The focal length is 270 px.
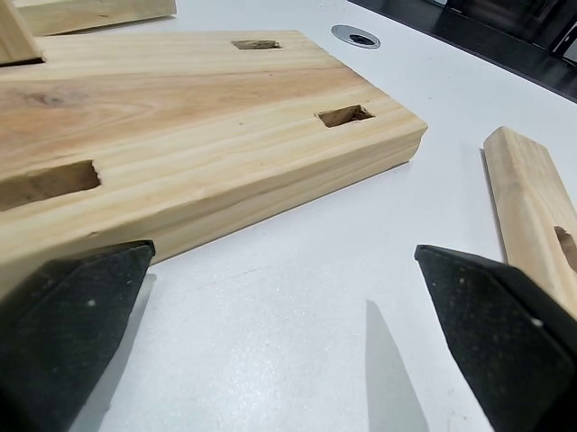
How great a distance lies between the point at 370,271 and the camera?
0.127 meters

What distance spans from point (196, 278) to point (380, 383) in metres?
0.078

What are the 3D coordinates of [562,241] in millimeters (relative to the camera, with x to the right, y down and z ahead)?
(139, 5, 137)

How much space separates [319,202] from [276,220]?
29mm

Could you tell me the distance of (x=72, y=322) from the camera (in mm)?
61

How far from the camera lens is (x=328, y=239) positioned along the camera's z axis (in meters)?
0.134

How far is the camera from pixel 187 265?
0.111 metres

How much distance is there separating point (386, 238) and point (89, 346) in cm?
12.6

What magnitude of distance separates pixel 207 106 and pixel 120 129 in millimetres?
41

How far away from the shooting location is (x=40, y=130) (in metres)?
0.103

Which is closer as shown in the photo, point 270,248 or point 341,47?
point 270,248

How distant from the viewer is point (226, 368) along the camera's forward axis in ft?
0.302

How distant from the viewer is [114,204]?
90mm

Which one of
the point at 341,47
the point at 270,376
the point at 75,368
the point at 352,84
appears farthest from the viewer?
the point at 341,47

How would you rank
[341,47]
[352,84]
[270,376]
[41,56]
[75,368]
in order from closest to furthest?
[75,368] < [270,376] < [41,56] < [352,84] < [341,47]

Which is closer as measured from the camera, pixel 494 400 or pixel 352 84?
pixel 494 400

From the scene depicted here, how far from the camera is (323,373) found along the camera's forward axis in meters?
0.097

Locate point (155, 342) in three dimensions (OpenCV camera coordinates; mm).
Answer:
(-45, 38, 93)

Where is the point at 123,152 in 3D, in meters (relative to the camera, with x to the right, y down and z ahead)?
(-0.062, -0.030, 0.104)

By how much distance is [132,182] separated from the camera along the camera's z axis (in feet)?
0.317

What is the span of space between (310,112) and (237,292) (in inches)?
4.03

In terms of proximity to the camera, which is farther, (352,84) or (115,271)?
(352,84)
